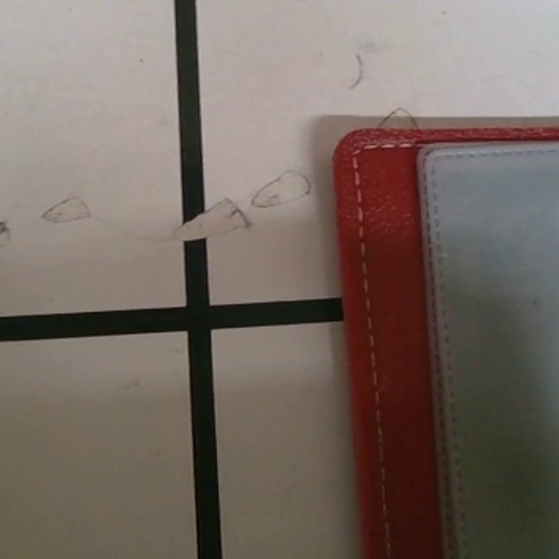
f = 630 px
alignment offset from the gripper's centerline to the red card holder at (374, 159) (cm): 2 to the right; 4 up
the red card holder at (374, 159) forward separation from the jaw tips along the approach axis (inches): 1
